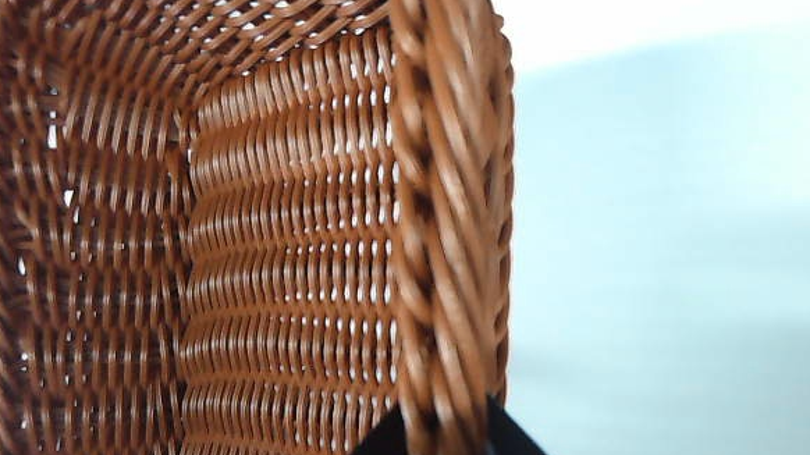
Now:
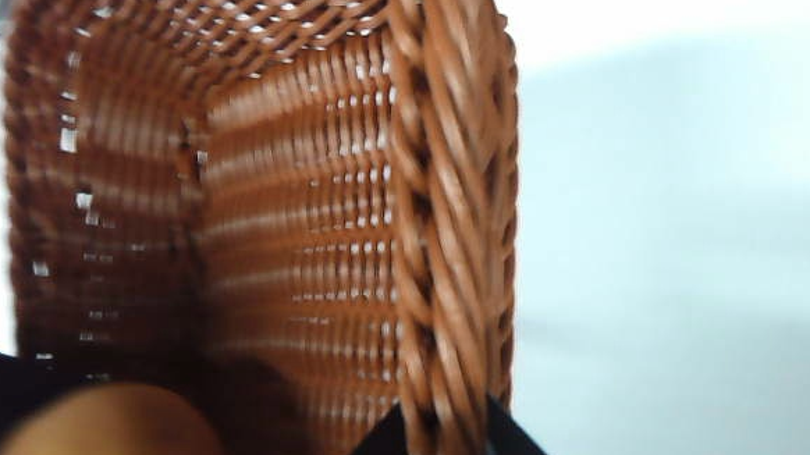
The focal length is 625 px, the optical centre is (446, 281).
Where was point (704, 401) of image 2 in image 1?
[626, 443]
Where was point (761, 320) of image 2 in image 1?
[672, 364]
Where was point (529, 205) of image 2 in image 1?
hidden
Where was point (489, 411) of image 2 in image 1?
on the gripper
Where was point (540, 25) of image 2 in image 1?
hidden
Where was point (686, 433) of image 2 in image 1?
out of view
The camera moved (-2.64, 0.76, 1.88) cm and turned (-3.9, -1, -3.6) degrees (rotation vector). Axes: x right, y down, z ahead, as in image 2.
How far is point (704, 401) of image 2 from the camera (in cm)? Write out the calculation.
In image 1: (626, 443)
Lens distortion: small
Corrected for the turn = (626, 443) rotated by (3.9, 1, 3.6) degrees = (626, 410)
Parallax in x = 626 - 704 = -78 px
Pixels from centre = 626 - 446 = 180 px
Depth = (focal length × move right - pixels from centre × move ahead) / parallax = (625 × (-2.64) - 180 × 1.88) / (-78) = (-1650 - 338.4) / (-78) = -1988.4 / (-78) = 25.5 cm
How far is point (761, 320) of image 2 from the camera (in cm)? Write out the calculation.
In image 1: (672, 364)
Lens distortion: small
Corrected for the turn = (672, 364) rotated by (3.9, 1, 3.6) degrees = (678, 336)
Parallax in x = 678 - 761 = -83 px
Pixels from centre = 678 - 446 = 232 px
Depth = (focal length × move right - pixels from centre × move ahead) / parallax = (625 × (-2.64) - 232 × 1.88) / (-83) = (-1650 - 436.16) / (-83) = -2086.16 / (-83) = 25.1 cm
